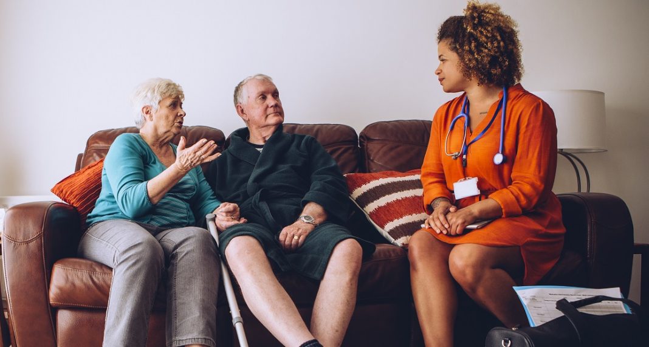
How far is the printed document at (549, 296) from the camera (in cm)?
136.3
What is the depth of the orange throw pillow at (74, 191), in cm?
192.4
